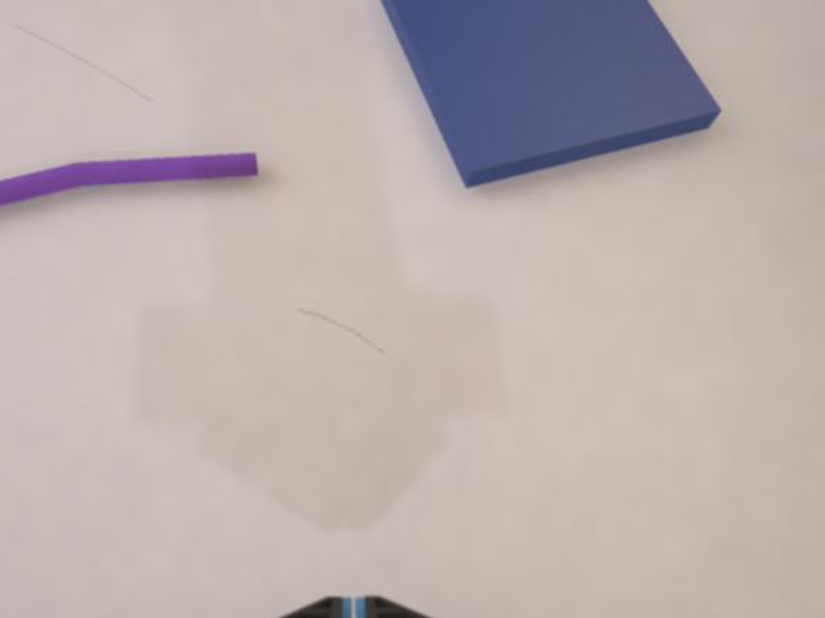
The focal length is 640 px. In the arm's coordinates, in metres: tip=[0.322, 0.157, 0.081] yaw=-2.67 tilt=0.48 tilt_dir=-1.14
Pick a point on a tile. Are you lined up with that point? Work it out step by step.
Tile: at (547, 79)
Spot straight below the gripper: (352, 610)
Gap right in the image ≈ 0.060 m
Gap up in the image ≈ 0.149 m
Image right, in the arm's axes = (cos(yaw), sin(yaw)) = (cos(-2.67), sin(-2.67)) = (-0.891, -0.454)
Image up, in the arm's axes = (-sin(yaw), cos(yaw)) = (0.454, -0.891)
Move = gap right × image right + gap up × image up = 0.060 × (-0.891, -0.454) + 0.149 × (0.454, -0.891) = (0.014, -0.160) m
Goal = tip + move = (0.322, 0.157) + (0.014, -0.160) = (0.336, -0.003) m
Length of the move = √(0.014² + (-0.160)²) = 0.161 m
Lined up (within 0.02 m)? 0.161 ≥ 0.02, so no
